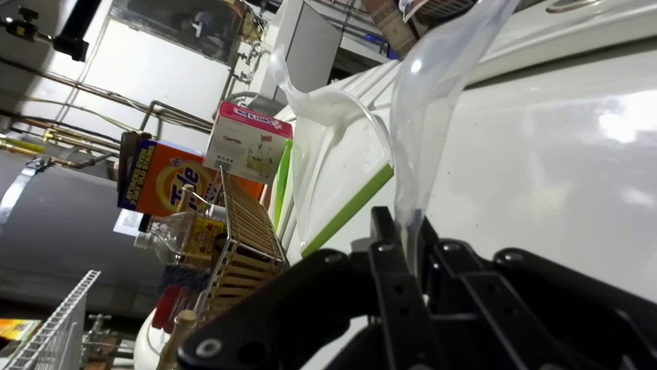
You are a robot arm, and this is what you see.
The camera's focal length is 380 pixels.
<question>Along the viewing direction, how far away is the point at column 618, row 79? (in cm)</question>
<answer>19 centimeters</answer>
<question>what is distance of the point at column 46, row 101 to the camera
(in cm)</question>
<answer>193 centimeters</answer>
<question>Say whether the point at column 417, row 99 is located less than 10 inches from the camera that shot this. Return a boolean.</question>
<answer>true</answer>
